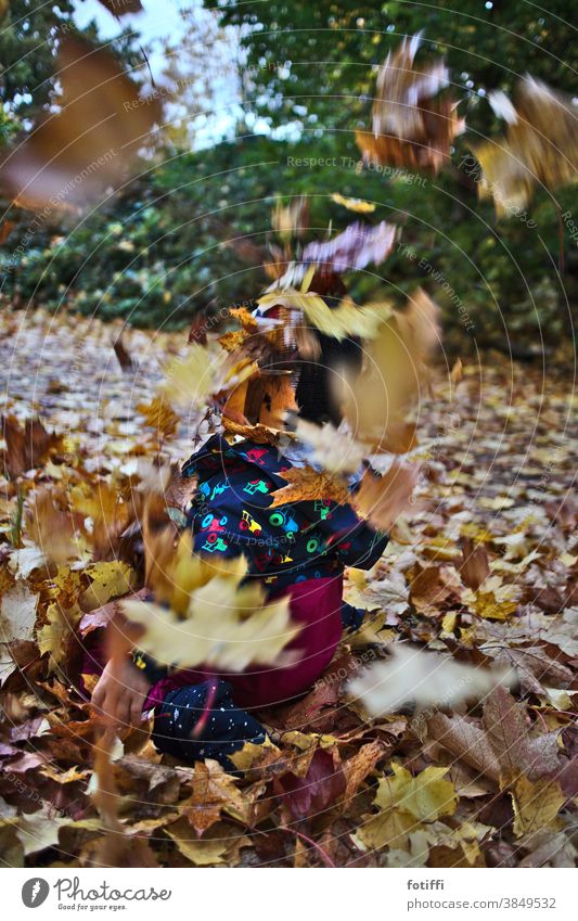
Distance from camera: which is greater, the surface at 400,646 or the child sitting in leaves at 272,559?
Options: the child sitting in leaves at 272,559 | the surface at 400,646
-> the surface at 400,646
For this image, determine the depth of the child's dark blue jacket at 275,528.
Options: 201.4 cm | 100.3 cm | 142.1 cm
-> 142.1 cm
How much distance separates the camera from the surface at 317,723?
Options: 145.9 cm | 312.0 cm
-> 145.9 cm
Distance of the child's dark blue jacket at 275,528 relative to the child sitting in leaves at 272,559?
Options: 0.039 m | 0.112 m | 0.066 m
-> 0.039 m
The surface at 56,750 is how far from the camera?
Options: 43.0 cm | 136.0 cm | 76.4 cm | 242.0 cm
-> 136.0 cm
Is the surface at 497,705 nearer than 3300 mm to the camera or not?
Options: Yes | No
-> Yes
